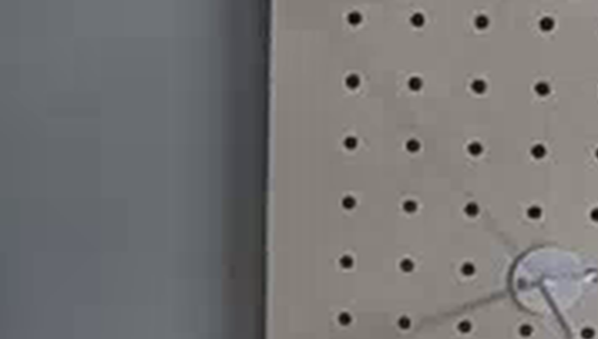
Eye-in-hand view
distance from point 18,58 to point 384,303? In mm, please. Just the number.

230

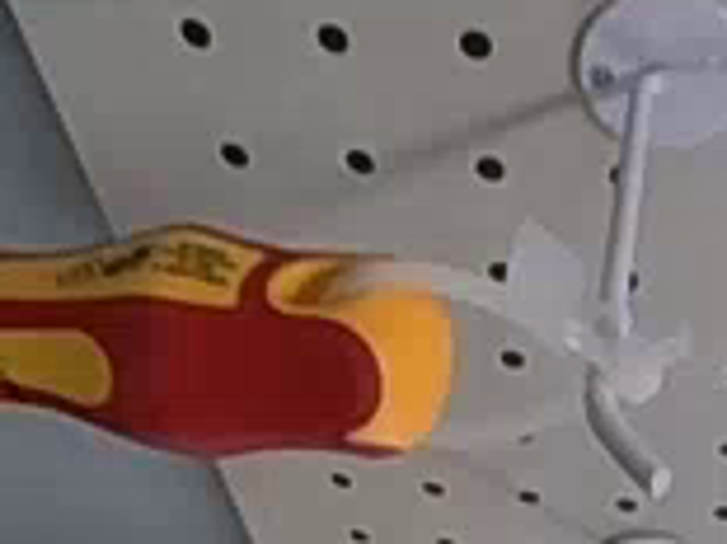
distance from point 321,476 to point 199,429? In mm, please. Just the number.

181

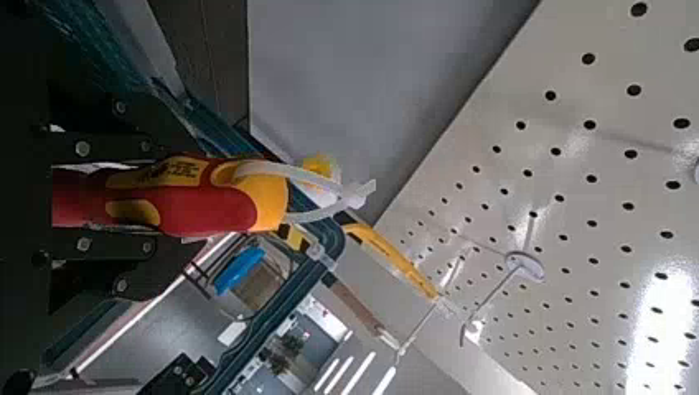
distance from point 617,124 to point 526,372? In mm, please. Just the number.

390

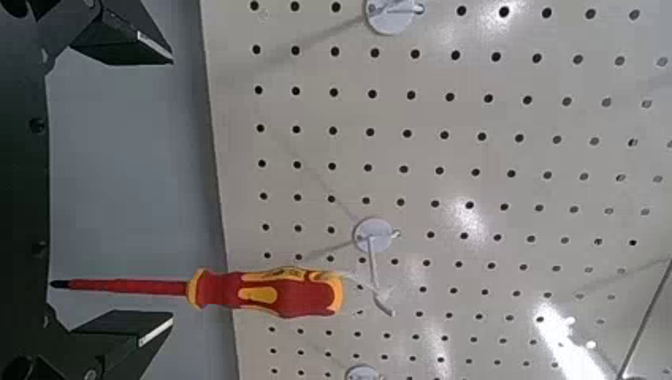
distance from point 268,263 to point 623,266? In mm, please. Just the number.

319

